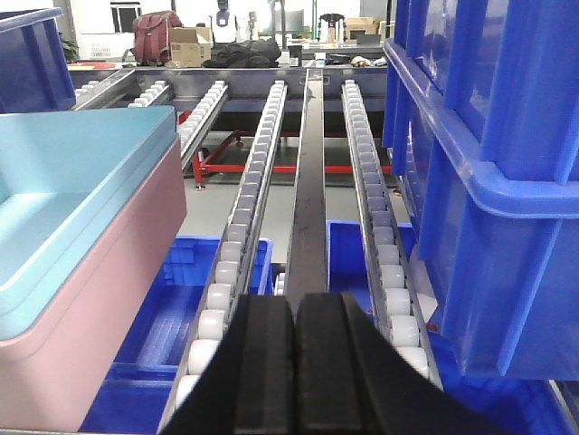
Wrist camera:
The nearer to the camera, of the large dark blue crate located at 488,181 and the roller rail located at 236,246, is the large dark blue crate.
Comparing how far the spot at pixel 482,293 and the spot at pixel 175,387 are from the camera, the nearer is the spot at pixel 482,293.
Between the spot at pixel 120,166 and the spot at pixel 294,246, the one that lies farther from the camera is the spot at pixel 294,246.
The actual distance between the roller rail located at 236,246 and the large dark blue crate located at 488,181 is close to 29.4 centimeters.
Between the spot at pixel 397,16 and the spot at pixel 43,154, the nearer to the camera turns out to be the spot at pixel 43,154.
The spot at pixel 55,16 lies at roughly 83.7 centimeters from the camera.
The 3D distance between the spot at pixel 120,166 and the spot at pixel 55,16 comes to 65.9 centimeters.
